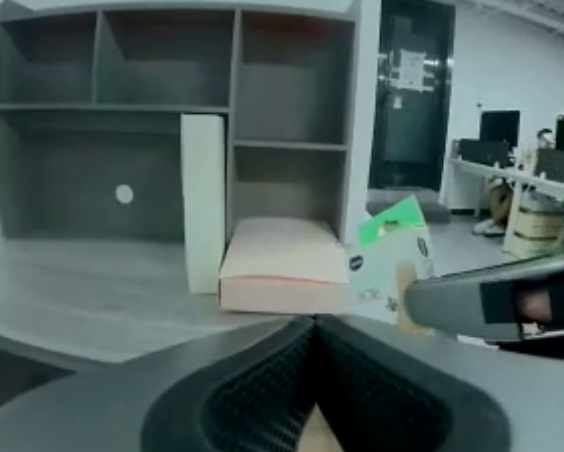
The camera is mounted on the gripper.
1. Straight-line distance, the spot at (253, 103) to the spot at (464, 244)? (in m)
2.79
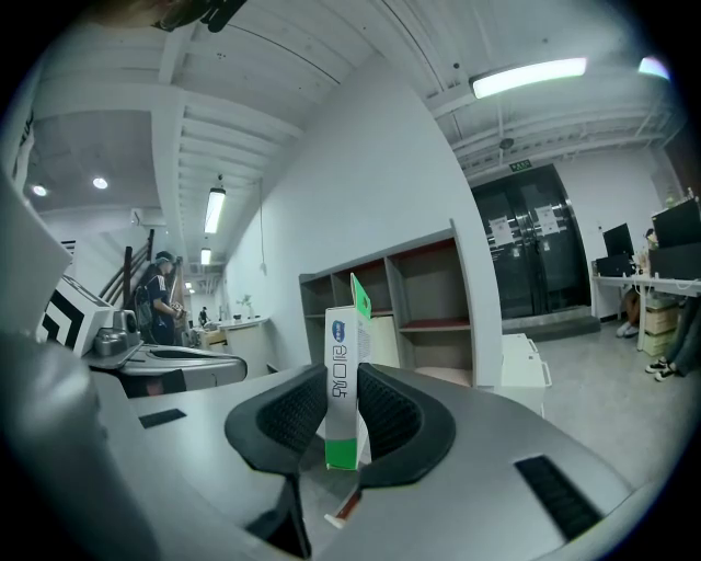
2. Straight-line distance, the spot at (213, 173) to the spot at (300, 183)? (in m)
1.49
